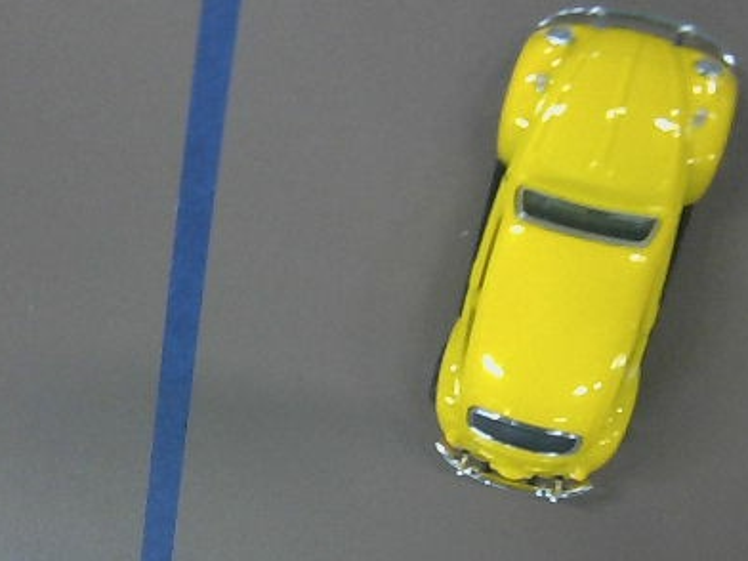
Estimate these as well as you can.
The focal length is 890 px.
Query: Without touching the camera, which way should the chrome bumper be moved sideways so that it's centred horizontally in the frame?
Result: left
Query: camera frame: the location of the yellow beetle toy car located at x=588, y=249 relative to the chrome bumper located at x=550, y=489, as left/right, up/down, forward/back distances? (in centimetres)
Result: 0.3 cm to the right, 5.5 cm up, 2.9 cm back
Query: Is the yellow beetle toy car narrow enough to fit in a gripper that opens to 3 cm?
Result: no
